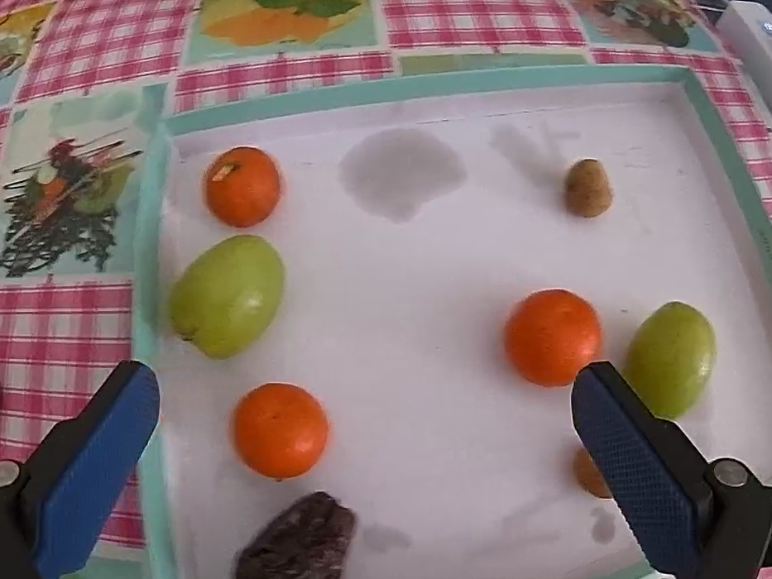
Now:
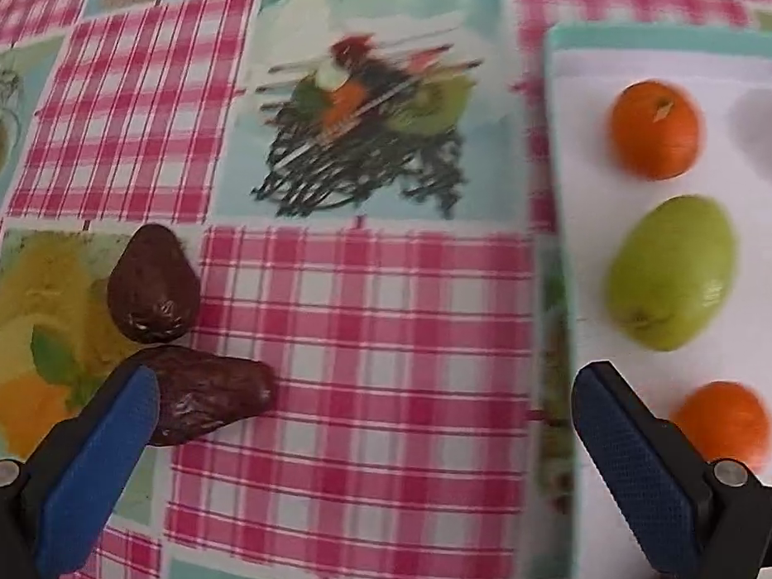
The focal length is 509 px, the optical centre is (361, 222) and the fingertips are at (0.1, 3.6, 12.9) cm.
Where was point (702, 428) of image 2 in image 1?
[245, 422]
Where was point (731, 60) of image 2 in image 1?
[347, 112]
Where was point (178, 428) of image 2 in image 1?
out of view
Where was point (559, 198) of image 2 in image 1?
[156, 250]
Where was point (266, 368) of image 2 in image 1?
out of view
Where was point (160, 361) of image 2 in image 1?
out of view
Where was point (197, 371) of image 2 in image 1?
out of view
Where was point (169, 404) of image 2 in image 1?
out of view
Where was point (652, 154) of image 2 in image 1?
[225, 208]
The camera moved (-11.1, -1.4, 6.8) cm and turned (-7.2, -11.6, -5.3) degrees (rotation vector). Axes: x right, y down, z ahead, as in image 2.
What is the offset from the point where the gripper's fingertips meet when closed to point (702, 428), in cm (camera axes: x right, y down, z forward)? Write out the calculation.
In image 1: (245, 422)
Lens distortion: too large to triangulate
Estimated depth: about 11.4 cm
Right of the camera: about 9.9 cm
Down from the camera: about 5.9 cm
From the fingertips = (right, down, depth) - fingertips = (9.9, 5.9, 11.4) - (0.1, 3.6, 12.9) = (9.8, 2.3, -1.5) cm
Is that point where the fingertips would close? no
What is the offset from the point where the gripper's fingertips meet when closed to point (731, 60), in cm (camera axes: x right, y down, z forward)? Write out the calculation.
In image 1: (347, 112)
Lens distortion: too large to triangulate
Estimated depth: about 16.5 cm
Right of the camera: about 15.6 cm
Down from the camera: about -6.8 cm
From the fingertips = (right, down, depth) - fingertips = (15.6, -6.8, 16.5) - (0.1, 3.6, 12.9) = (15.5, -10.4, 3.6) cm
Is that point where the fingertips would close? no
